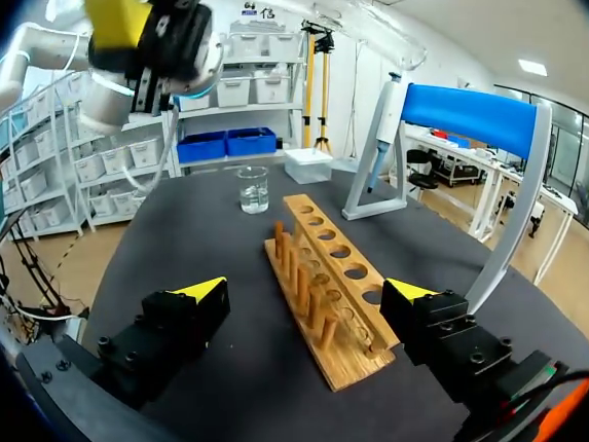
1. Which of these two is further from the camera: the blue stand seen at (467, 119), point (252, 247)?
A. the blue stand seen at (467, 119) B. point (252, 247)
B.
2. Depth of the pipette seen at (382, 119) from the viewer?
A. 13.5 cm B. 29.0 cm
B.
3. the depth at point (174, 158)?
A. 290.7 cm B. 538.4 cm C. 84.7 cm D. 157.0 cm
D.
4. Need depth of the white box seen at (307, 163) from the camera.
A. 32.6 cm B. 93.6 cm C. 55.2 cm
C.
